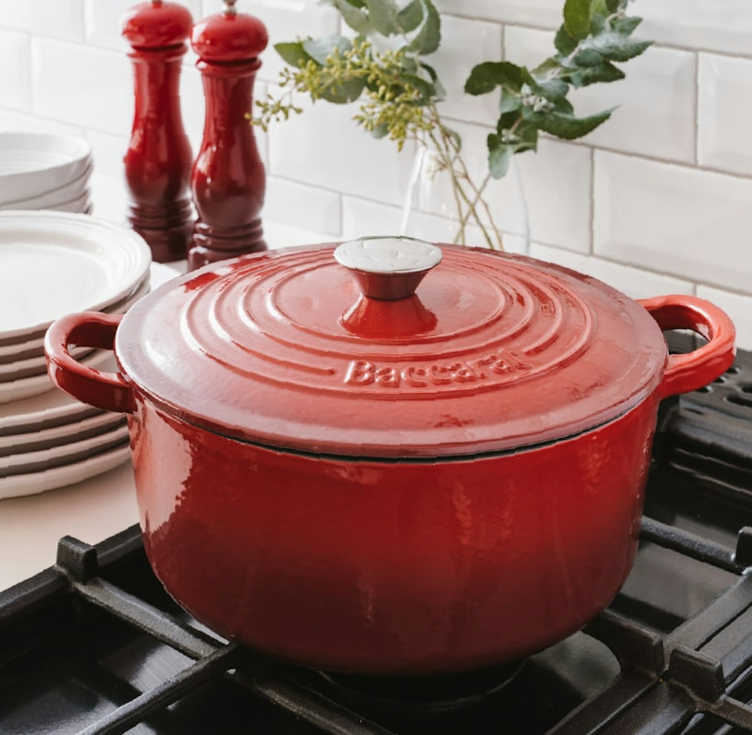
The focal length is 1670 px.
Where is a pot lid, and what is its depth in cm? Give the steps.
Pixel: (389, 350)
Edge pixels: (115, 346), (664, 354)
Apparent size = sqrt((664 - 115)^2 + (354 - 346)^2) = 549 px
True size: about 26.3 cm
Distance from the camera = focal length * true size / apparent size = 1670 * 26.3 / 549 = 80.0 cm
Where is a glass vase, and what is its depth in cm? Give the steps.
Pixel: (464, 205)
Edge pixels: (407, 187), (528, 225)
Apparent size = sqrt((528 - 407)^2 + (225 - 187)^2) = 127 px
True size: about 8.9 cm
Distance from the camera = focal length * true size / apparent size = 1670 * 8.9 / 127 = 117.0 cm
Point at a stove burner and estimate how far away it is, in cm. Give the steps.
Pixel: (420, 689)
Edge pixels: (331, 695), (518, 672)
Apparent size = sqrt((518 - 331)^2 + (695 - 672)^2) = 188 px
True size: about 9.6 cm
Distance from the camera = focal length * true size / apparent size = 1670 * 9.6 / 188 = 85.3 cm
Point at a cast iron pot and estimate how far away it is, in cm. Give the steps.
Pixel: (393, 444)
Edge pixels: (51, 375), (646, 449)
Apparent size = sqrt((646 - 51)^2 + (449 - 375)^2) = 600 px
True size: about 28.1 cm
Distance from the camera = focal length * true size / apparent size = 1670 * 28.1 / 600 = 78.2 cm
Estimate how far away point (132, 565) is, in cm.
92.6
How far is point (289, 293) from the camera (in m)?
0.85
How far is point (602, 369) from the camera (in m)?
0.79
